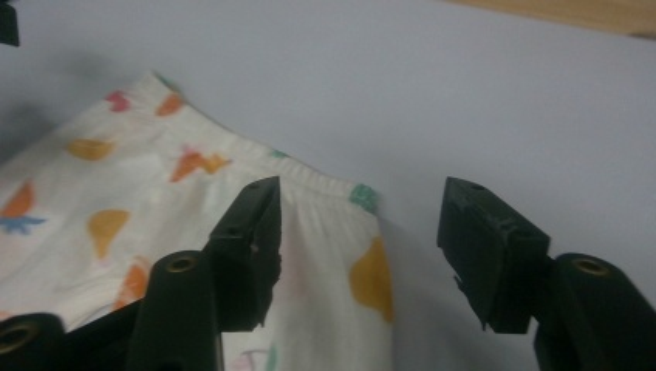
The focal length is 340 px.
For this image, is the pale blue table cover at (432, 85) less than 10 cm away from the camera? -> no
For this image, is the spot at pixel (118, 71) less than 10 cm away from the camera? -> no
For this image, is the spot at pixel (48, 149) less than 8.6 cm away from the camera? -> no
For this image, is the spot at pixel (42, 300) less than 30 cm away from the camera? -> yes
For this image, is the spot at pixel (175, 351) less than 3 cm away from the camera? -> no
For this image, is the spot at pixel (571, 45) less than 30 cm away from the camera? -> yes
